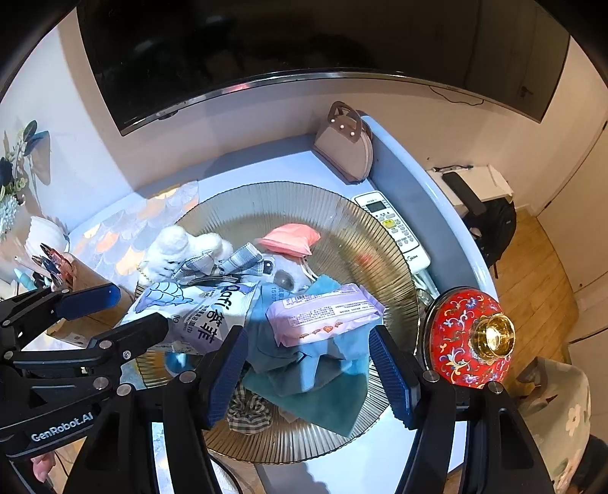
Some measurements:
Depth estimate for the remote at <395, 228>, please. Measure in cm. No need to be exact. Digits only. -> 28
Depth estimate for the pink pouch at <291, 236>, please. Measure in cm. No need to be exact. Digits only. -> 22
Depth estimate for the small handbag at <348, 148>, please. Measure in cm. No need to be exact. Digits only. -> 31
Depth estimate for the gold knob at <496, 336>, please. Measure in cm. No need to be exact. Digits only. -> 14
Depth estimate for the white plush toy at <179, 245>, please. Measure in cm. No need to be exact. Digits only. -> 17
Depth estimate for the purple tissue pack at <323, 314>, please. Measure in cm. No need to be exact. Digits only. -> 17
